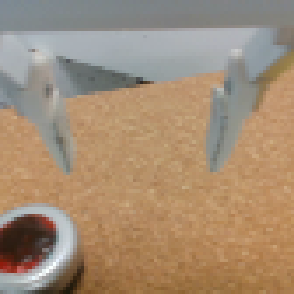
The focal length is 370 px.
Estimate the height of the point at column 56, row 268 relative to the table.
around 3.8 cm
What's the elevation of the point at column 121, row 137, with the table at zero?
around 0.0 cm
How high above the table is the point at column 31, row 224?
around 3.9 cm
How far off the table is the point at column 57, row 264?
around 3.8 cm
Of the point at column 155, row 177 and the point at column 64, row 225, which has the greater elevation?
the point at column 64, row 225
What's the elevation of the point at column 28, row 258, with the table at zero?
around 3.9 cm
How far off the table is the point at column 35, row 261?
around 3.9 cm
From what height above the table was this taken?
around 24.9 cm
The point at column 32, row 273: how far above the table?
around 4.0 cm
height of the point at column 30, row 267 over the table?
around 3.9 cm
